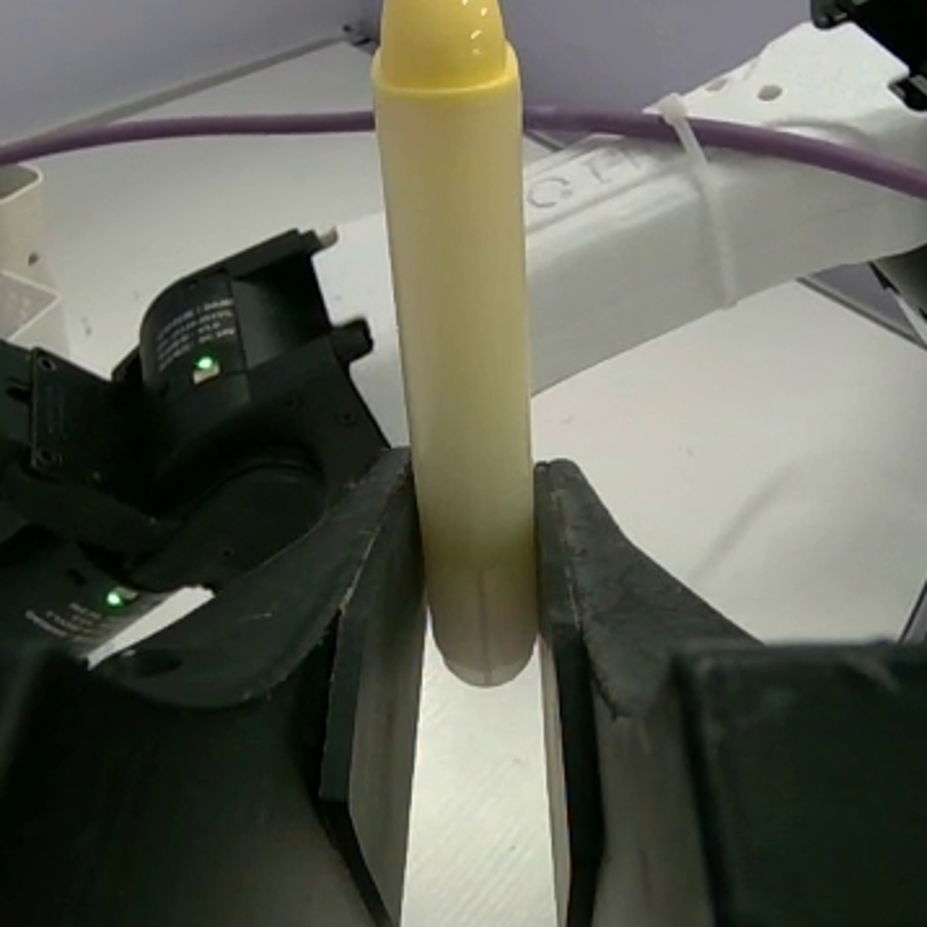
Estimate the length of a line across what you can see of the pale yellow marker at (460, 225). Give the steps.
Actual span ~ 1.3 cm
Endpoints: (389, 232), (520, 220)
Span in pixels = sqrt((520 - 389)**2 + (232 - 220)**2) = 132 px
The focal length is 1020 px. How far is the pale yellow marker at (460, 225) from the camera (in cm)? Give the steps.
Distance from the camera = focal length * actual span / span in pixels = 1020 * 1.3 / 132 = 10.0 cm
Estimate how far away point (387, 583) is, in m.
0.094
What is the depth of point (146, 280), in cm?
67.9
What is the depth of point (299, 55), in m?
0.997
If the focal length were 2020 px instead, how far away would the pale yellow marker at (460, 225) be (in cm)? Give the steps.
Distance from the camera = focal length * actual span / span in pixels = 2020 * 1.3 / 132 = 19.9 cm
